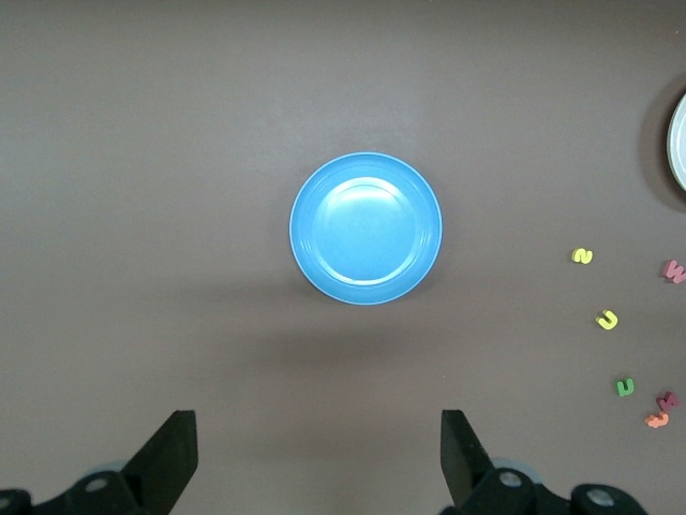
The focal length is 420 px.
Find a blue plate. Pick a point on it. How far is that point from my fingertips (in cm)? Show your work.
Where the fingertips would meet: at (320, 419), depth ~ 16.4 cm
Blue plate: at (366, 215), depth ~ 55.1 cm
Forward = object depth - fingertip depth = 55.1 - 16.4 = 38.7 cm
Right of the fingertips ~ 3.6 cm
Down from the fingertips ~ -12.4 cm
Distance = sqrt(forward**2 + right**2 + down**2) = sqrt(38.7**2 + 3.6**2 + (-12.4)**2) = 40.8 cm
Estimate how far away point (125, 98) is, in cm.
52.3
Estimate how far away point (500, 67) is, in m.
0.538
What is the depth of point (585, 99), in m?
0.549
